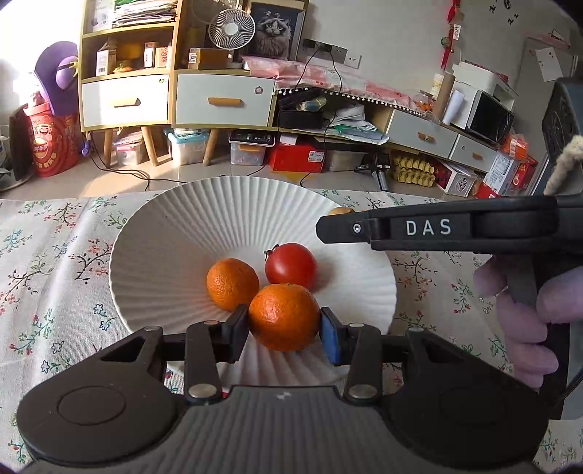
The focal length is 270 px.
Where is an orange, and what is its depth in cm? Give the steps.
Position in the image: (283, 316)
Edges: (249, 318), (320, 318)
Size in pixels = 320 − 249 = 71 px
Actual size ≈ 3.5 cm
Depth = focal length × actual size ÷ size in pixels = 270 × 3.5 ÷ 71 = 13.3 cm
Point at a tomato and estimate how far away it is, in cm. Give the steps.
Position in the image: (290, 265)
Edges: (265, 260), (316, 268)
Size in pixels = √((316 − 265)² + (268 − 260)²) = 52 px
Actual size ≈ 3.8 cm
Depth = focal length × actual size ÷ size in pixels = 270 × 3.8 ÷ 52 = 19.7 cm
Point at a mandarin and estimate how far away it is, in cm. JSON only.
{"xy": [231, 283], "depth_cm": 17.1}
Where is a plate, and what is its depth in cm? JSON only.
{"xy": [164, 233], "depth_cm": 20.1}
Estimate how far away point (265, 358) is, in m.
0.143
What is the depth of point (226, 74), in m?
0.794
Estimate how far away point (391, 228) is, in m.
0.109
